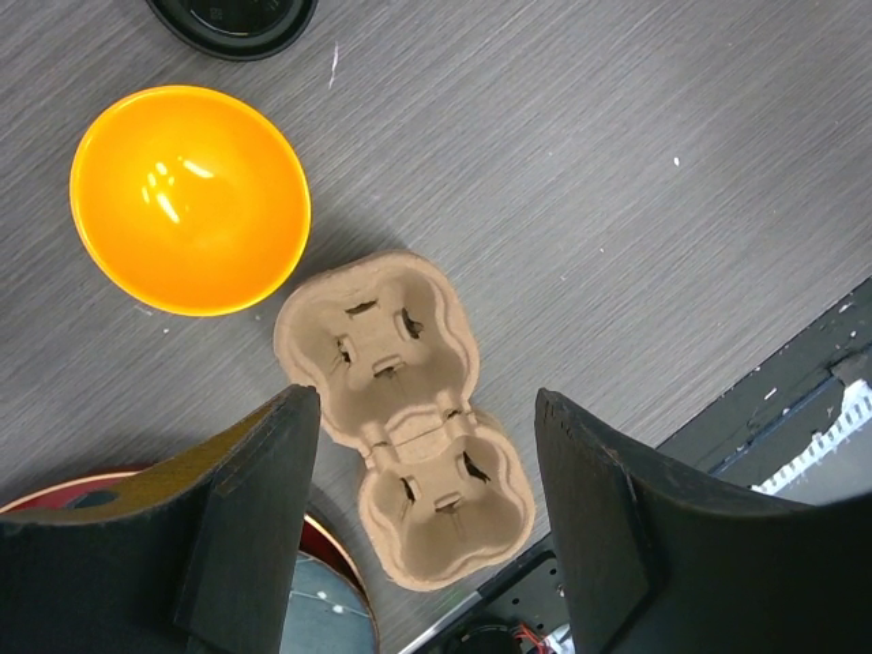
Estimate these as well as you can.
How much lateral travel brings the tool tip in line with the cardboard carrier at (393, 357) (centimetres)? 2.4 cm to the left, roughly.
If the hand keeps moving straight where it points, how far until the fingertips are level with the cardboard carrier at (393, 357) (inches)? About 4.9 in, forward only.
